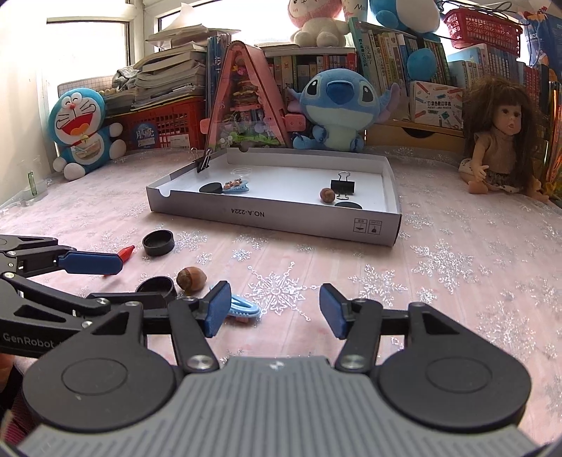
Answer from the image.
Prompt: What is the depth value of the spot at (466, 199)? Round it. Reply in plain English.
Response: Looking through the camera, the spot at (466, 199) is about 0.33m away.

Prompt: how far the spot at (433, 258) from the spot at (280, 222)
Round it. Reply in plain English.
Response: Taking depth into account, the spot at (433, 258) and the spot at (280, 222) are 0.16m apart.

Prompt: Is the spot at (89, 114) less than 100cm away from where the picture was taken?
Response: Yep.

